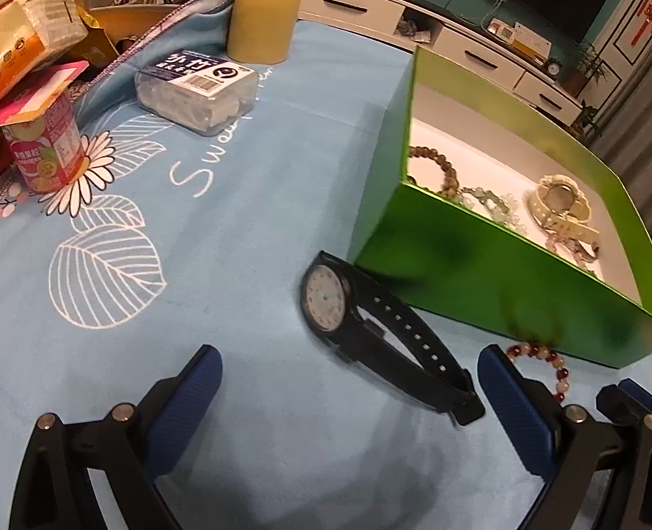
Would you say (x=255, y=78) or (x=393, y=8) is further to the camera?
(x=393, y=8)

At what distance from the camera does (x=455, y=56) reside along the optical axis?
141.2cm

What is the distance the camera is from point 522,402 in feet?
0.234

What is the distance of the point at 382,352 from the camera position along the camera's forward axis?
0.127 metres

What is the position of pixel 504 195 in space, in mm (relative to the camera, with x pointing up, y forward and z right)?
(62, 248, 161)

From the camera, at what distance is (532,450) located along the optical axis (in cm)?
6.0

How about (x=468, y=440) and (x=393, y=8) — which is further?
(x=393, y=8)

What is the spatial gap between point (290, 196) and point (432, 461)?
6.49 inches

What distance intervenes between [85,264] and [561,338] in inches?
11.12

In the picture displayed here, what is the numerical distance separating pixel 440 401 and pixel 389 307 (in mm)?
53

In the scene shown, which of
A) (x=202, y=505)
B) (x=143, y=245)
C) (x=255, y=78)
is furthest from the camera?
(x=255, y=78)

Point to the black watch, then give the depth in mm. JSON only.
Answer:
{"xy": [380, 337], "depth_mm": 125}

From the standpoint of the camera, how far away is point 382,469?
0.118m

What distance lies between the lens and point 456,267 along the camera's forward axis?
130 millimetres

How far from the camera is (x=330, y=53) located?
0.321 m

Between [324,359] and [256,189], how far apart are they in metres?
0.105

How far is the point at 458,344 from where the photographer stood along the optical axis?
0.161 m

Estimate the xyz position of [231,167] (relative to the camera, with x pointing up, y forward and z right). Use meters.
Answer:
(0.061, 0.187, -0.060)
